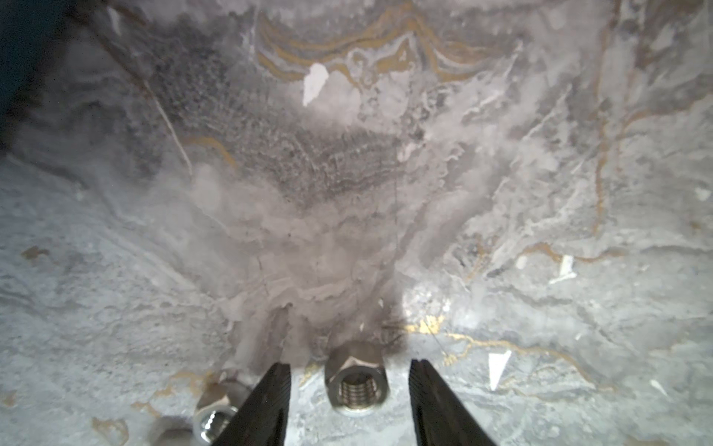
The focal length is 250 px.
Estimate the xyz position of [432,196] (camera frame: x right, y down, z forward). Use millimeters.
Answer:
(30, -11, 91)

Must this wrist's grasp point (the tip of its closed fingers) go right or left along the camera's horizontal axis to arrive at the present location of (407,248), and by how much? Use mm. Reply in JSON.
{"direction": "right", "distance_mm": 22}

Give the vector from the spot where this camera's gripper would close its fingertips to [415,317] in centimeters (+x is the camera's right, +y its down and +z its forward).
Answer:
(2.6, -1.7, 0.6)

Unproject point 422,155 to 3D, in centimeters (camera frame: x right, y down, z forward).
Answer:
(2.5, -2.4, 8.7)

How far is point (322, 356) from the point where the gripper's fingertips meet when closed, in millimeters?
13

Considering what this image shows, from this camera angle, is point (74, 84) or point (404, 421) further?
point (404, 421)

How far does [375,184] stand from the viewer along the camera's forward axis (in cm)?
8.9

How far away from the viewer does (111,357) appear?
0.097 m

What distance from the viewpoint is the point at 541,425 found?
0.118 metres

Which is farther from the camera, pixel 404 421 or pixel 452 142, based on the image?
pixel 404 421

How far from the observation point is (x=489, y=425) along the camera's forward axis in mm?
116

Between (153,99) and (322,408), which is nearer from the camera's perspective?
(153,99)

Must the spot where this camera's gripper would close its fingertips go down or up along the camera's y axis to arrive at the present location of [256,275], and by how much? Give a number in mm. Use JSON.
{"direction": "up", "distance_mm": 34}

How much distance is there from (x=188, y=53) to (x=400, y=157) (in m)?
0.073

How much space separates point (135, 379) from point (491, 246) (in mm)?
149

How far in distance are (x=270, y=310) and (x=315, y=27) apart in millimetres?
92

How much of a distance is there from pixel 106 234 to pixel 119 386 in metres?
0.059

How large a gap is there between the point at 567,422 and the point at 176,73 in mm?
210

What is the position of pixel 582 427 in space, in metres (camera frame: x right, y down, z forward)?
(0.113, 0.090, 0.120)

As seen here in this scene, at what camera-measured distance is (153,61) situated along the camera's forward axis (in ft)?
0.251

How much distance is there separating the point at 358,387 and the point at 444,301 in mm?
48

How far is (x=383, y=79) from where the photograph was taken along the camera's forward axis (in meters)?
0.082

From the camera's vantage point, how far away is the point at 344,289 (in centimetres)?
9.6

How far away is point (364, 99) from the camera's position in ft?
0.270

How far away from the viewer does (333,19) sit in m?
0.077
